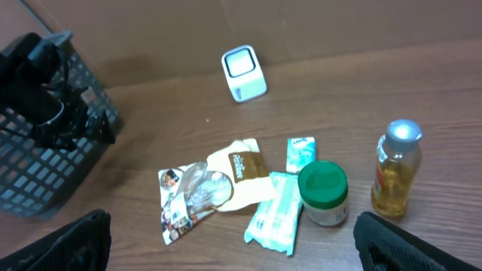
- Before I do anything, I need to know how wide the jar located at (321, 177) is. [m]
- Roughly 0.060 meters
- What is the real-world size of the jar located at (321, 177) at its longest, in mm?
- Roughly 99 millimeters
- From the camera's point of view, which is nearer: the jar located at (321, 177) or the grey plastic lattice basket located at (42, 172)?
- The jar
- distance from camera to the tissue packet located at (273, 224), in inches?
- Roughly 14.8 inches
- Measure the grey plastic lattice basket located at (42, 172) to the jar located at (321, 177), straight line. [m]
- Roughly 0.599 meters
